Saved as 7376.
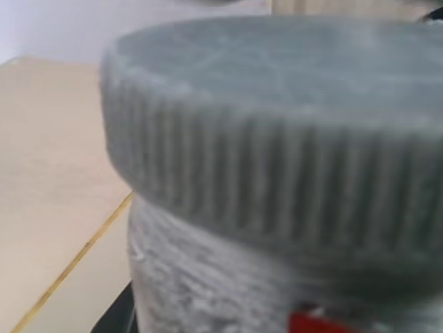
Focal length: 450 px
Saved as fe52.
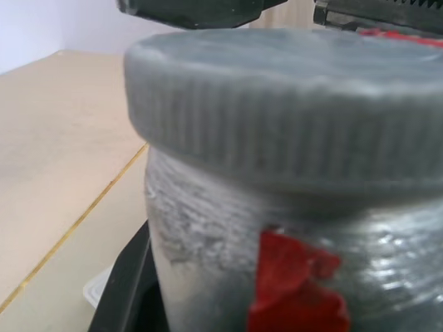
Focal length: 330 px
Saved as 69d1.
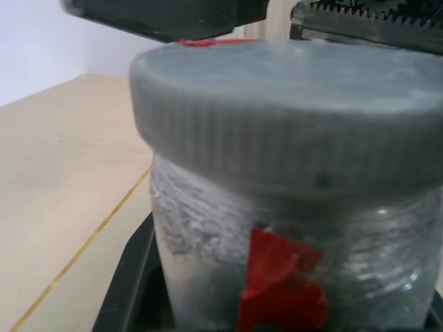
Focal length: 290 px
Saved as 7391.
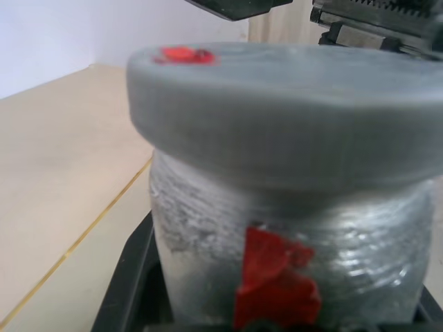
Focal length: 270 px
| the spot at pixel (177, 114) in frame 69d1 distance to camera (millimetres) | 71 |
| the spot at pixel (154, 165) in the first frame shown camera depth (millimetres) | 60 |
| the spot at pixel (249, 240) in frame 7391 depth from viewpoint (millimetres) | 64 |
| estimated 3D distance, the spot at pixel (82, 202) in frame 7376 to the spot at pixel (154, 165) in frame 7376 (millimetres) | 326 |
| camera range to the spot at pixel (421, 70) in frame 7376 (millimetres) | 63 |
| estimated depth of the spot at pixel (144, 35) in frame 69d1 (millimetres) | 74 |
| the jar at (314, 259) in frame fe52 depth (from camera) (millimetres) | 58 |
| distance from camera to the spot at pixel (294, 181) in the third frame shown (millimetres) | 61 |
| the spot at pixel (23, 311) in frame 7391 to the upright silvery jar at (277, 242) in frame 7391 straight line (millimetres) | 232 |
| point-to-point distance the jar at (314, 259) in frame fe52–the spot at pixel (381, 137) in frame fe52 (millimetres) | 24 |
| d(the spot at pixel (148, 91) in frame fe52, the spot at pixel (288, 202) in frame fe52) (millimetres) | 34 |
